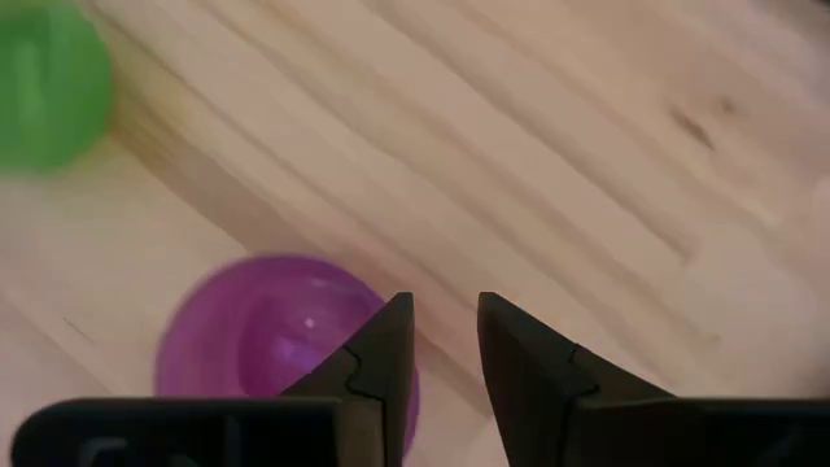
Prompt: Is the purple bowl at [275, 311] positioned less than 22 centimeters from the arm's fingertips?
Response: Yes

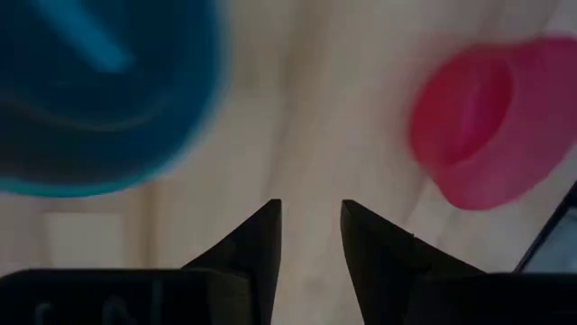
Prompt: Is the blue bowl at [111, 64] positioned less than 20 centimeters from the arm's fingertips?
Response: Yes

